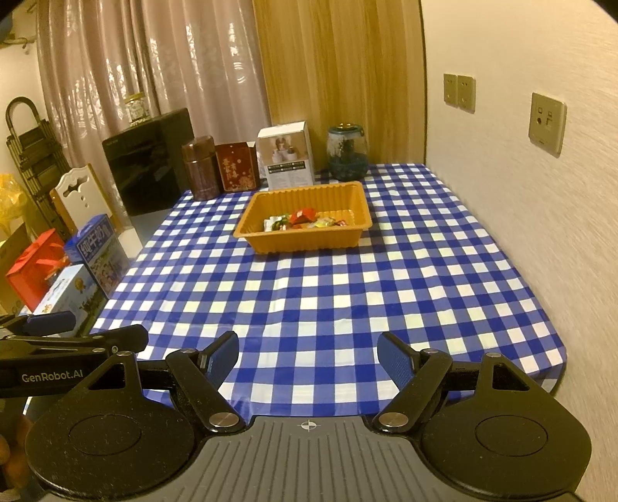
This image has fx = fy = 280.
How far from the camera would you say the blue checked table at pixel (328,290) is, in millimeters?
approximately 500 mm
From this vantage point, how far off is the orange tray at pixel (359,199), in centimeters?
approximately 62.1 cm
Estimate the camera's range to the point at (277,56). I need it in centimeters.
approximately 69.9 cm
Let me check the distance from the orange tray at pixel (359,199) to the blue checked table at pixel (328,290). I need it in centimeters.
approximately 23.8 cm
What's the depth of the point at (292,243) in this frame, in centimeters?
approximately 58.2 cm
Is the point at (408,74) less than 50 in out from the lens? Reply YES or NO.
YES
